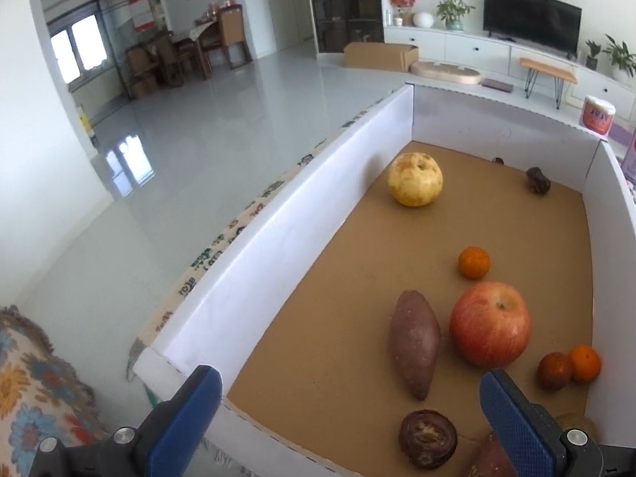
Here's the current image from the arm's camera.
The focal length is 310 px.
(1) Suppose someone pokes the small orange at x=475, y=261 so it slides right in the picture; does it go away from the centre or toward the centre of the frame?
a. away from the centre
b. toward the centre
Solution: a
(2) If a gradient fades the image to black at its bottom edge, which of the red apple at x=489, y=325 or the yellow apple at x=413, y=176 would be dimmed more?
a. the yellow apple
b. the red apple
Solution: b
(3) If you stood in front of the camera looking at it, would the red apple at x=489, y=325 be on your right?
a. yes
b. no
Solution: b
